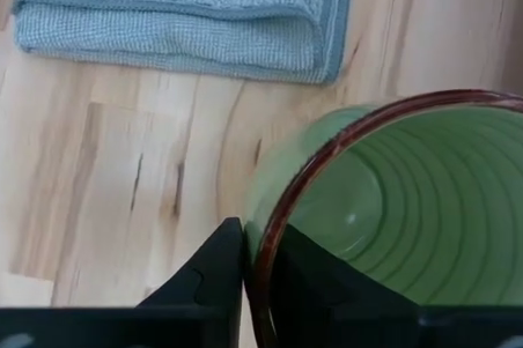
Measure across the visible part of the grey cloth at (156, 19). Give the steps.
Physical size ~ 15.3 cm
Edge pixels: (15, 19), (346, 19)
Size in pixels = 346 - 15 = 331 px
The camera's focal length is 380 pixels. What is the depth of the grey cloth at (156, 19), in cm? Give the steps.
Distance = focal length * physical size / size in pixels = 380 * 15.3 / 331 = 17.6 cm
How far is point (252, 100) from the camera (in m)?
0.19
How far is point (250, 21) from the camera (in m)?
0.17
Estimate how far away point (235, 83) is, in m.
0.19
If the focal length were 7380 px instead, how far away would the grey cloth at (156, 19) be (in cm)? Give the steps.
Distance = focal length * physical size / size in pixels = 7380 * 15.3 / 331 = 341.1 cm
